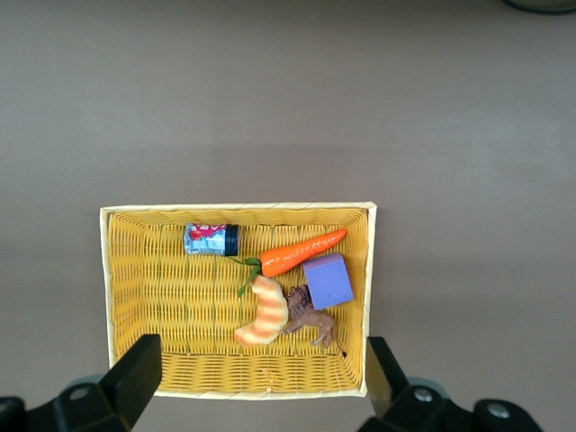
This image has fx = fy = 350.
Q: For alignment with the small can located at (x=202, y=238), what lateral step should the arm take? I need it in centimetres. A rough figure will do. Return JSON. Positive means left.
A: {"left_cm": 11}
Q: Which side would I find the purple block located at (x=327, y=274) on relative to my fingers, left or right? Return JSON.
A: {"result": "right"}
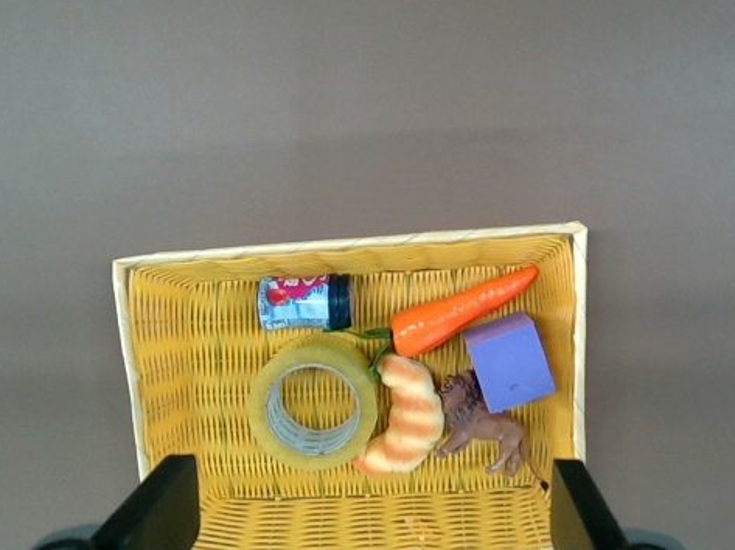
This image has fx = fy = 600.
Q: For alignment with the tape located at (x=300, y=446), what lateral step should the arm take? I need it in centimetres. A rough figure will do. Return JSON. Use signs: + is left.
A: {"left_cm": 9}
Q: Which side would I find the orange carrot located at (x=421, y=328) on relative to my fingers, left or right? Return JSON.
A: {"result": "right"}
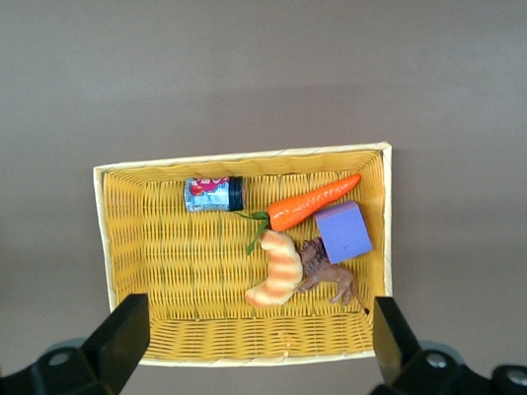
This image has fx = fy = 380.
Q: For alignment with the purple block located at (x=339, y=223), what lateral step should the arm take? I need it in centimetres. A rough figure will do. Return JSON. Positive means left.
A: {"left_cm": -8}
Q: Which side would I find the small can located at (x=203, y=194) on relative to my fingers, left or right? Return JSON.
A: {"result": "left"}
